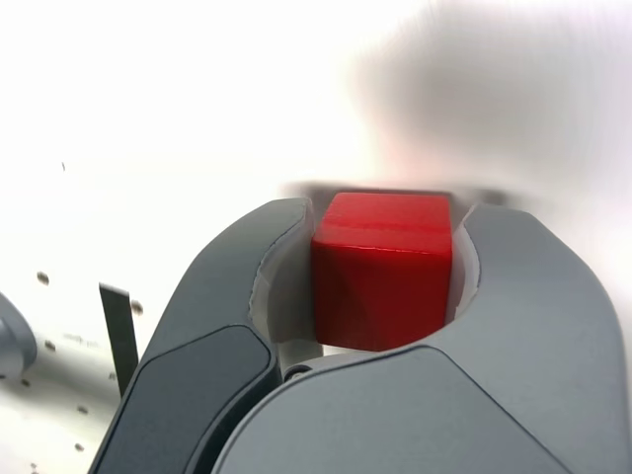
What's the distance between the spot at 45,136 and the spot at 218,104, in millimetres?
About 94 mm
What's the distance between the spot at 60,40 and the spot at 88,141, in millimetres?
About 41 mm
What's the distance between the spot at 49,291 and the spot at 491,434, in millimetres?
About 267 mm
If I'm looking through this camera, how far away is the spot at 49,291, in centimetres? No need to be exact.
About 24 cm
